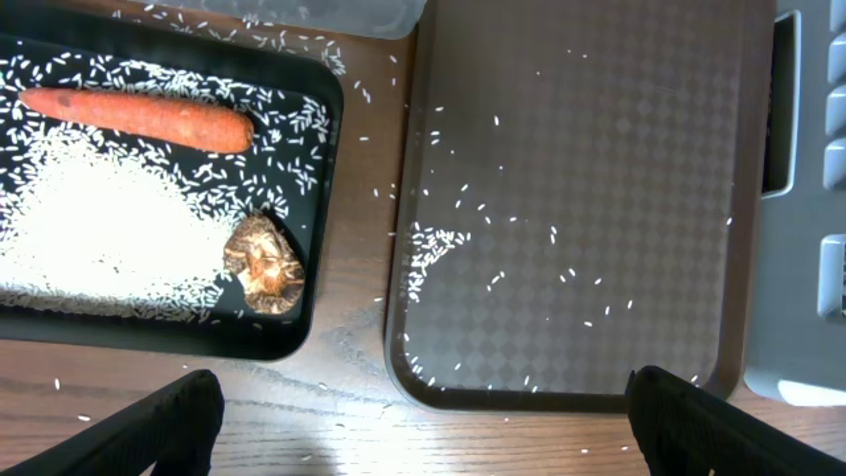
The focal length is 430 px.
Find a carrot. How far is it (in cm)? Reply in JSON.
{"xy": [201, 126], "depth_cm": 26.1}
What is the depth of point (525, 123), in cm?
32.9
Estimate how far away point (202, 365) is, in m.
0.29
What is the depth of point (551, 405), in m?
0.33
